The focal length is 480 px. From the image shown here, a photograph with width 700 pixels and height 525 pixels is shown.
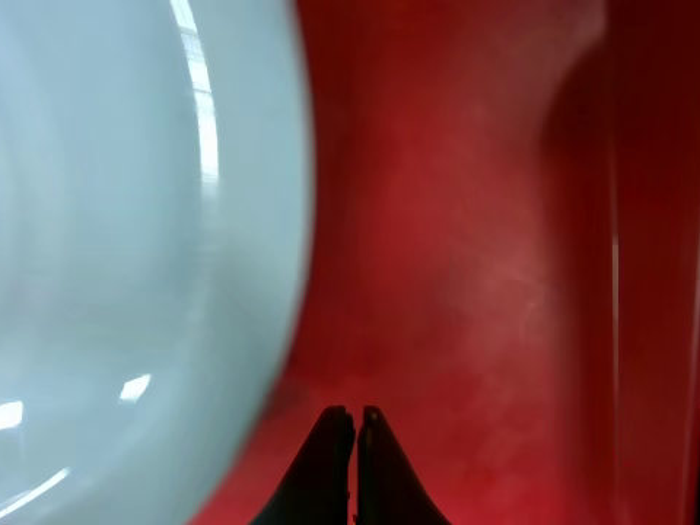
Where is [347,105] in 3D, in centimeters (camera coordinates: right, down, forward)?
(0.0, -3.0, 9.1)

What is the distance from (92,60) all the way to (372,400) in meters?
0.089

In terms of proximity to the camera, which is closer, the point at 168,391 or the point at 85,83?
the point at 85,83

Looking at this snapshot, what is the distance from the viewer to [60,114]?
0.084 meters

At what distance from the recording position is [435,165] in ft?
0.321

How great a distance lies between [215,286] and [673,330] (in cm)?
10.4

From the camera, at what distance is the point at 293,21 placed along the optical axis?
0.275 feet

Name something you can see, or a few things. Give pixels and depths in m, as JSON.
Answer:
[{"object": "pale blue plate", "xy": [63, 250], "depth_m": 0.091}, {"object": "finely grained red plastic tray", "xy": [474, 250], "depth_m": 0.106}]

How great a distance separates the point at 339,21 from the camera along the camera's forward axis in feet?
0.279

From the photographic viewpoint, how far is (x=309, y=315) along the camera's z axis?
10.4 centimetres

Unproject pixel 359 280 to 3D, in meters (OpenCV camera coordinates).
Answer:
(0.002, 0.004, 0.103)

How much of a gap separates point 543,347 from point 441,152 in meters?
0.055

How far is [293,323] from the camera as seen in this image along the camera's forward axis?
10.4 centimetres

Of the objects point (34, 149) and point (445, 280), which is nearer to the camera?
point (34, 149)

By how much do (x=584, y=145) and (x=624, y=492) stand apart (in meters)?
0.098

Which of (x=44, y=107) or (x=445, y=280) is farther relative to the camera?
(x=445, y=280)

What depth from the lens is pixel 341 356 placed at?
0.108 metres

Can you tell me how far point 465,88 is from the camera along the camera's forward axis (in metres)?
0.094
